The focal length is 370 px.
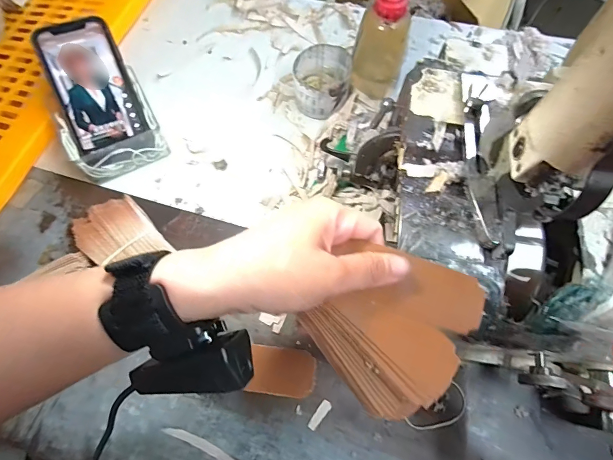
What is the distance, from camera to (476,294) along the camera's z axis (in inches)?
9.37

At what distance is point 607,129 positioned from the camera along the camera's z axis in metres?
0.159

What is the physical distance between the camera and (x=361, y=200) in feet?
1.326

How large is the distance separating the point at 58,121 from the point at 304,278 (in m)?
0.360

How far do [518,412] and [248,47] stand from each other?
1.722ft

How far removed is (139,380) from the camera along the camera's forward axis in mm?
225

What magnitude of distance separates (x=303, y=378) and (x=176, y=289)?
0.187m

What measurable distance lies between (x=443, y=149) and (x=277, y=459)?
30.3 cm

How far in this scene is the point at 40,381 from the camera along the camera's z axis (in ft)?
0.654

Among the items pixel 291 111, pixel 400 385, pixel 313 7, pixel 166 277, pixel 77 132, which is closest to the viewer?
pixel 166 277

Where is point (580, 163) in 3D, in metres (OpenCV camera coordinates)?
(0.134, -0.033, 0.180)

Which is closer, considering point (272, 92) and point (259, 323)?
point (259, 323)

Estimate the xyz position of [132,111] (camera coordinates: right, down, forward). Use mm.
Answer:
(-193, -131, 408)

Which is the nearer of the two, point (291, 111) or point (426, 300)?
point (426, 300)

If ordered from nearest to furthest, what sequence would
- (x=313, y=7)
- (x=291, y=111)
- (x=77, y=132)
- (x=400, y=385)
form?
1. (x=400, y=385)
2. (x=77, y=132)
3. (x=291, y=111)
4. (x=313, y=7)

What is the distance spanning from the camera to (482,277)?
25.1cm

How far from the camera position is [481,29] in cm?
51.5

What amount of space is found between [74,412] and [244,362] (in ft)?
0.752

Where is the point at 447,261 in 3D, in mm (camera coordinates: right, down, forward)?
(97, 22, 253)

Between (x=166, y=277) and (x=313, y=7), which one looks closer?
(x=166, y=277)

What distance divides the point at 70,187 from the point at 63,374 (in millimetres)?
274

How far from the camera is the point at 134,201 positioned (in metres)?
0.390

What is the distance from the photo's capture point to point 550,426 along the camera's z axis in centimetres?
34.4
